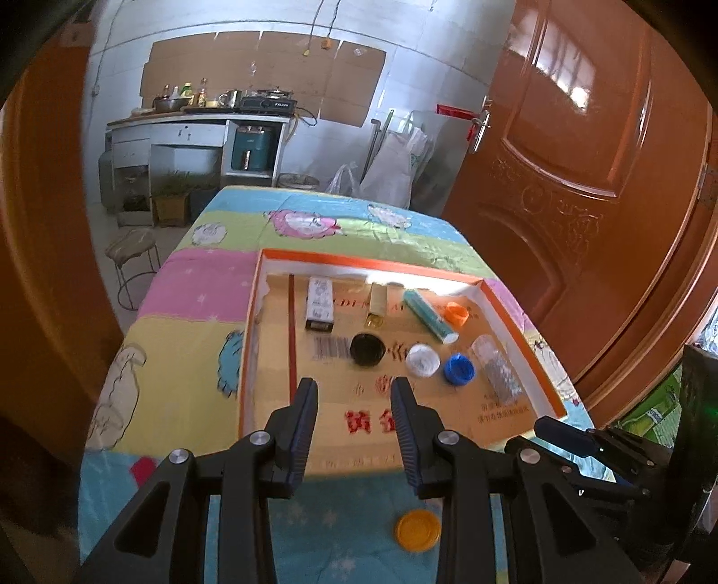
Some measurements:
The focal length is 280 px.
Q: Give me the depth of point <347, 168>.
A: The camera is separated from point <347, 168> by 1.177 m.
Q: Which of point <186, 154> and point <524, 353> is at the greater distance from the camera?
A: Comparing how far point <186, 154> and point <524, 353> are from the camera, the farther is point <186, 154>.
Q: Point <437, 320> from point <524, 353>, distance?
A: Point <437, 320> and point <524, 353> sit about 0.118 m from each other.
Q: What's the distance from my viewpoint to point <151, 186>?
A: In camera coordinates, point <151, 186> has a depth of 1.248 m.
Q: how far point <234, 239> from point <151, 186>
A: Between point <234, 239> and point <151, 186>, the distance is 1.618 m.
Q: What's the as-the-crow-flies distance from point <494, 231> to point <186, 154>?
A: The segment joining point <494, 231> and point <186, 154> has a length of 1.885 m.
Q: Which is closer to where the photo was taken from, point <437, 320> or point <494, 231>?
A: Depth-wise, of point <437, 320> and point <494, 231>, the nearer is point <437, 320>.
